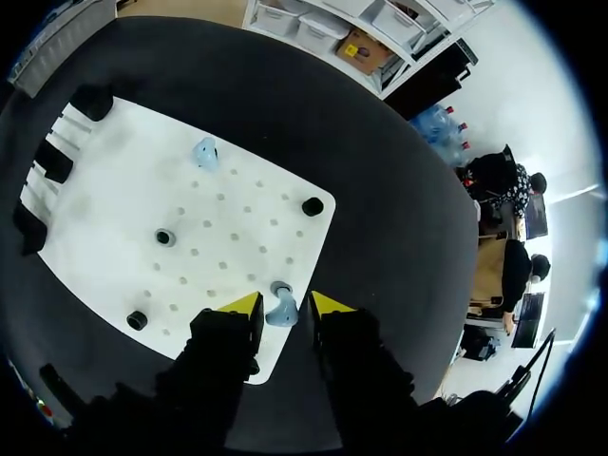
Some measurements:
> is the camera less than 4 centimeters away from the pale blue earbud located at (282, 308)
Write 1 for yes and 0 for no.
0
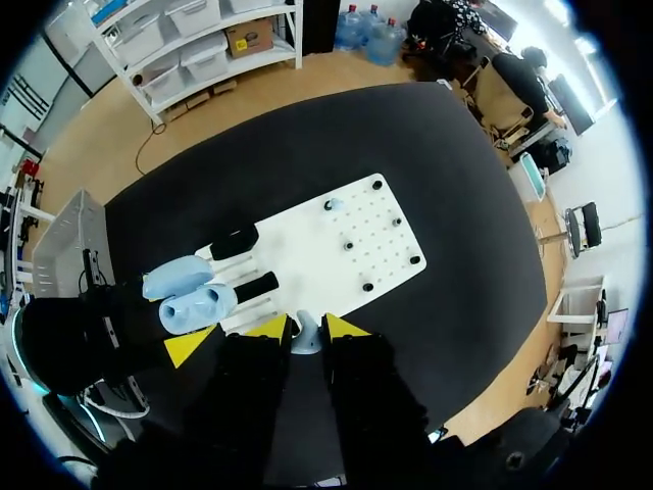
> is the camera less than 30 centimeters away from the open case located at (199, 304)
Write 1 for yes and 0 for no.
1
